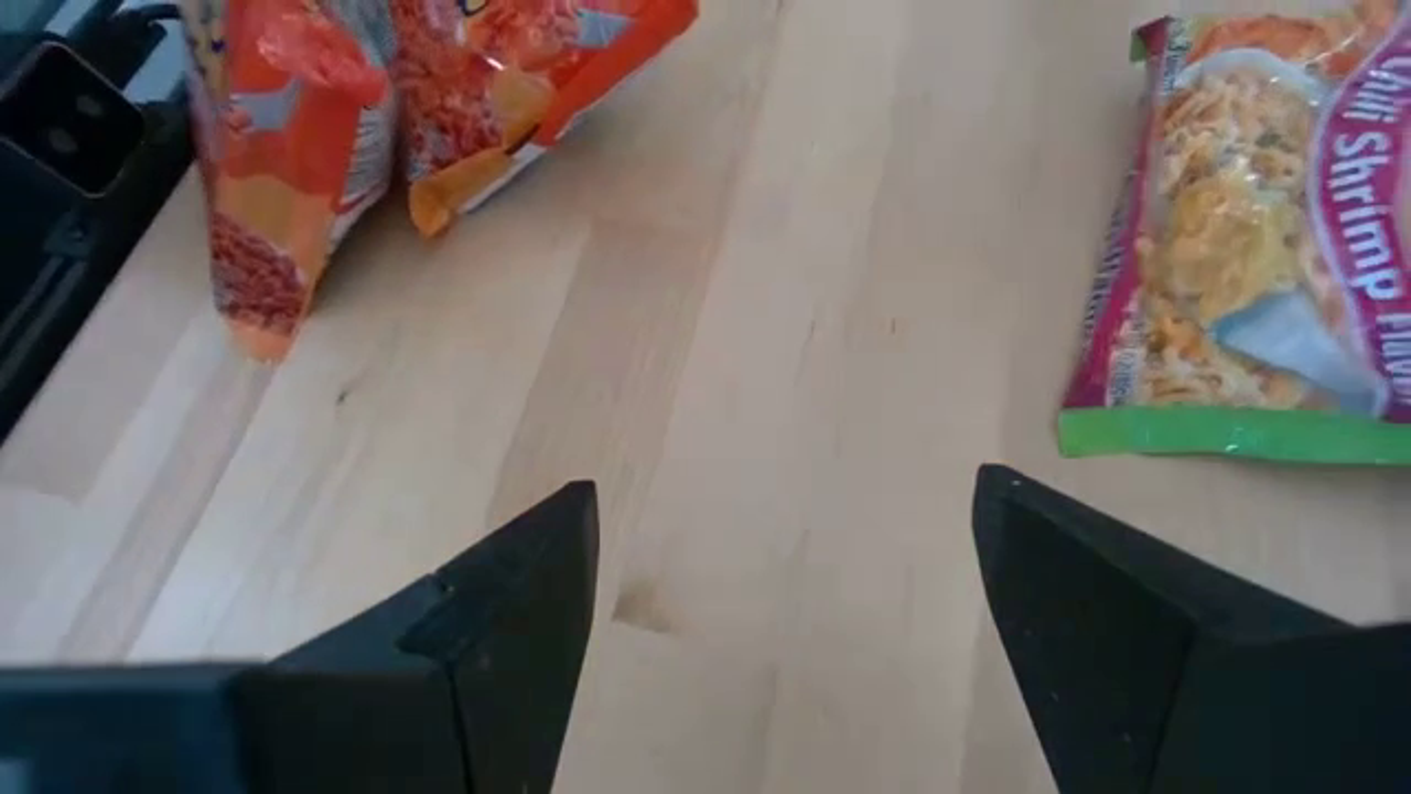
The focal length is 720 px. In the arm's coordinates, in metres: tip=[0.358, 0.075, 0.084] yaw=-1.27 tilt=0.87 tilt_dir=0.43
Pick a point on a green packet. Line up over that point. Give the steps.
Green packet: at (1257, 243)
Where the gripper would land: (794, 624)
Offset right in the image ≈ 0.116 m
Offset up in the image ≈ 0.077 m
Image right, in the arm's axes = (cos(yaw), sin(yaw)) = (cos(-1.27), sin(-1.27)) = (0.296, -0.955)
Image up, in the arm's axes = (-sin(yaw), cos(yaw)) = (0.955, 0.296)
Move = offset right × image right + offset up × image up = 0.116 × (0.296, -0.955) + 0.077 × (0.955, 0.296) = (0.108, -0.088) m
New position = tip + move = (0.358, 0.075) + (0.108, -0.088) = (0.466, -0.013) m
Distance to move = √(0.108² + (-0.088)²) = 0.139 m
Already lined up (within 0.02 m)? 0.139 ≥ 0.02, so no
